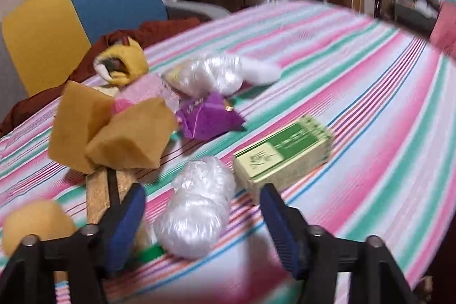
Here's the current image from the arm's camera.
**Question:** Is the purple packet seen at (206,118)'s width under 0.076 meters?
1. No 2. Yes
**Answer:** 2

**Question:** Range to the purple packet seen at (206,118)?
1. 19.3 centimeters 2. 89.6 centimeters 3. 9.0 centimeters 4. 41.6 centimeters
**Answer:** 1

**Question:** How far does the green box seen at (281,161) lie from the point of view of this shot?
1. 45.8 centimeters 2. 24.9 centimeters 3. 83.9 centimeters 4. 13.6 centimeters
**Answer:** 4

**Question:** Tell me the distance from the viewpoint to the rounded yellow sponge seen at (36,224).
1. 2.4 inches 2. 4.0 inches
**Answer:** 2

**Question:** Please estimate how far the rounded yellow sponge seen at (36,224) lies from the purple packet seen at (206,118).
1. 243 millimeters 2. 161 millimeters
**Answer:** 2

